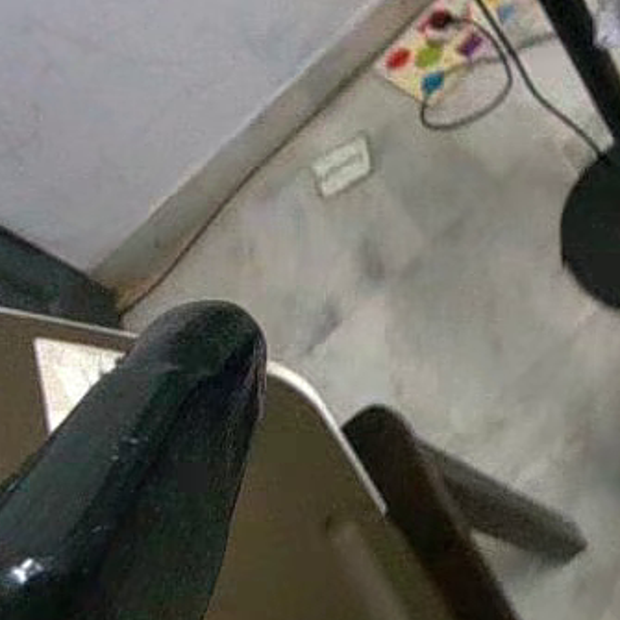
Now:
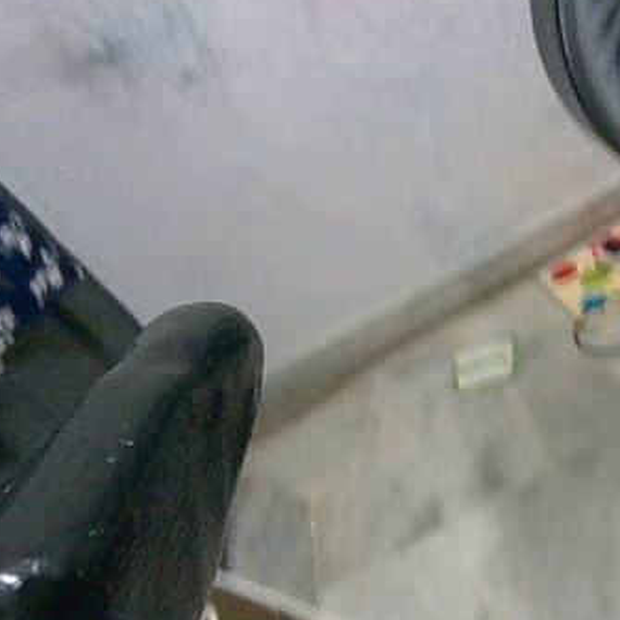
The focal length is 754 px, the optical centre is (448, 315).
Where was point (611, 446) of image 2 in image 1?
[476, 209]
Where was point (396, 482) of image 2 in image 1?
[288, 296]
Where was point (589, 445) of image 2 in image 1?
[456, 213]
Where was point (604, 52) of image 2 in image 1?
out of view
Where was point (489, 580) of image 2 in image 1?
[394, 354]
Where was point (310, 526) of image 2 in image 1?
hidden
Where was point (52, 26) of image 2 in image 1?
out of view
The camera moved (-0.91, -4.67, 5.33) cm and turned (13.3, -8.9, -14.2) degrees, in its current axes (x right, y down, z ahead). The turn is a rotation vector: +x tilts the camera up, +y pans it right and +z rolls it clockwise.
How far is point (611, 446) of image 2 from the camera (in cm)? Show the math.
Match in image 1: (476, 209)
Lens distortion: small
Corrected for the turn = (476, 209) rotated by (-13.3, 8.9, 14.2) degrees = (598, 408)
Parallax in y = 408 - 446 = -38 px
Pixels from centre = 408 - 315 = 93 px
Depth = (focal length * move down - pixels from centre * move ahead) / parallax = (754 * (-4.67) - 93 * 5.33) / (-38) = (-3521.18 - 495.69) / (-38) = -4016.87 / (-38) = 105.7 cm
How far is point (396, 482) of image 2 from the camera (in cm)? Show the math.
Match in image 1: (288, 296)
Lens distortion: small
Corrected for the turn = (288, 296) rotated by (-13.3, 8.9, 14.2) degrees = (393, 446)
Parallax in y = 446 - 482 = -36 px
Pixels from centre = 446 - 315 = 131 px
Depth = (focal length * move down - pixels from centre * move ahead) / parallax = (754 * (-4.67) - 131 * 5.33) / (-36) = (-3521.18 - 698.23) / (-36) = -4219.41 / (-36) = 117.2 cm
